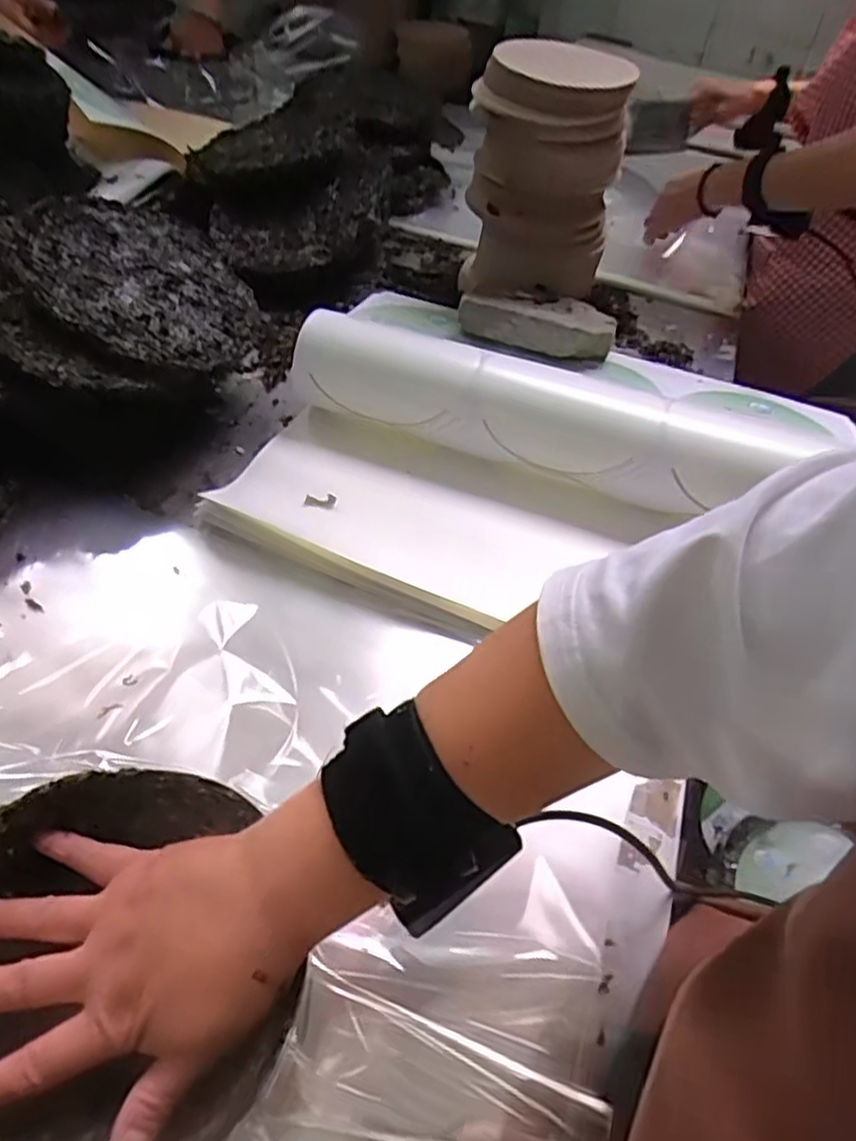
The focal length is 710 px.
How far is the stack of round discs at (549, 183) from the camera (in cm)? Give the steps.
Endpoints: (562, 40), (512, 295)
Real size ≈ 26.7 cm
Size in the image = sqrt((562 - 512)^2 + (295 - 40)^2) = 260 px
Depth = focal length * real size / size in the image = 710 * 26.7 / 260 = 72.9 cm
